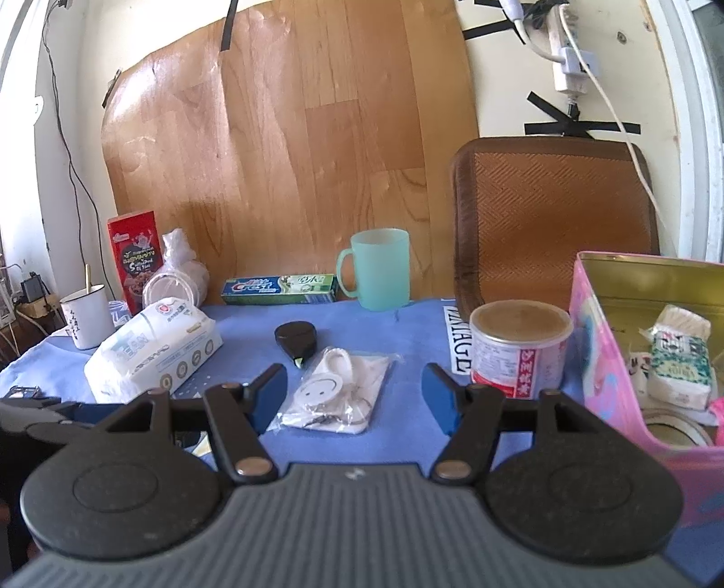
hey which is further back, the labelled can at [521, 348] or the spot at [293, 165] Answer: the spot at [293, 165]
Report the depth value at the spot at [415, 193]. (Unit: metres) Answer: around 0.492 m
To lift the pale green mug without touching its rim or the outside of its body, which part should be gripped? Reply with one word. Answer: Handle
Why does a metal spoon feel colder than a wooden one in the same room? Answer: Metal conducts heat away from your hand faster than wood does.
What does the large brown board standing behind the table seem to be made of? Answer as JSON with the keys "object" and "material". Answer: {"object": "large brown board", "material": "wood"}
depth of the spot at [183, 247] relative to the pink tin box at [602, 362], how much more
(Unit: metres) Answer: around 0.317 m
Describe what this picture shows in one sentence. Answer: A dark gripper reaches toward a table with a blue cover that holds a mug, a can, a bagged white item, a pink box and other household things, with a wooden board and a brown chair back behind.
